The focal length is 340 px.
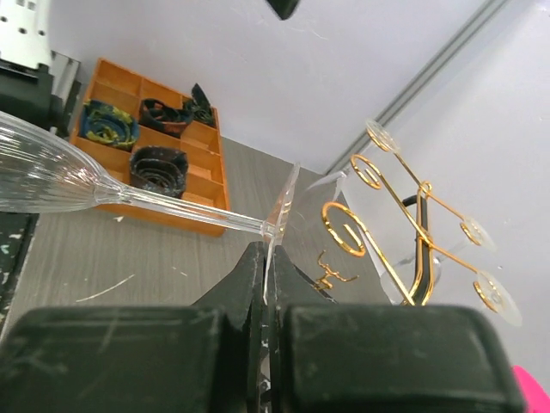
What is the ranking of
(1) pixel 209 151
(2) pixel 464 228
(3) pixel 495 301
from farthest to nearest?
(1) pixel 209 151 → (2) pixel 464 228 → (3) pixel 495 301

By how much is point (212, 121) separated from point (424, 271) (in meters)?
0.547

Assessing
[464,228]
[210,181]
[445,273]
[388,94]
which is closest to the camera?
[464,228]

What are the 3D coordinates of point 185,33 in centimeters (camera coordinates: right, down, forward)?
(-17.2, -35.7, 67.5)

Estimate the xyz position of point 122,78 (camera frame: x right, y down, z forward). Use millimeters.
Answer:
(-302, -269, 683)

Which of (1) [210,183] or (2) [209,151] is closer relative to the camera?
(1) [210,183]

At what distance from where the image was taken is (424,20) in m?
0.753

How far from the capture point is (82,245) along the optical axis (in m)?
0.448

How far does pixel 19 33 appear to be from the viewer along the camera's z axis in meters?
0.370

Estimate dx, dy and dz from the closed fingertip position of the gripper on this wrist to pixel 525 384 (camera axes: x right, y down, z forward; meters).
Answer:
(0.216, 0.127, 0.130)

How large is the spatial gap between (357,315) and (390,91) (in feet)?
3.130

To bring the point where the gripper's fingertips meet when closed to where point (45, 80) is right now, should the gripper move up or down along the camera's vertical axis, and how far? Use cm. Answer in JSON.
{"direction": "up", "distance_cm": 16.9}

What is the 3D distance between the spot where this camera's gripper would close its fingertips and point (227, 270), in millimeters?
426

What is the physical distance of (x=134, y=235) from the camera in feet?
1.656

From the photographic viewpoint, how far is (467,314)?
1.34 inches

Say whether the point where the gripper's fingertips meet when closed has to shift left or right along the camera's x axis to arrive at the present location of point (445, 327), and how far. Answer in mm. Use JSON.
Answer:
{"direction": "right", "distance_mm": 19}

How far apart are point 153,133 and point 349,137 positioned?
1.888ft

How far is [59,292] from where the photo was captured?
15.62 inches

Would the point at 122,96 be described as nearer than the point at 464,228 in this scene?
No

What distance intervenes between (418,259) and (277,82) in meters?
0.589

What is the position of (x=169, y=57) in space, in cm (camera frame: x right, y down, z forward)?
(-21.2, -32.2, 70.5)

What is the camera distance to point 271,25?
698 mm

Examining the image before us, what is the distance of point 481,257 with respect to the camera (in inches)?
25.95

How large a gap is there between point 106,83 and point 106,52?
0.069 m

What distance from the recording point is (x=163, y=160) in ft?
1.809

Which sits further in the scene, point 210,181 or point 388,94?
point 388,94

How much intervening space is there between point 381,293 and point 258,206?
349mm
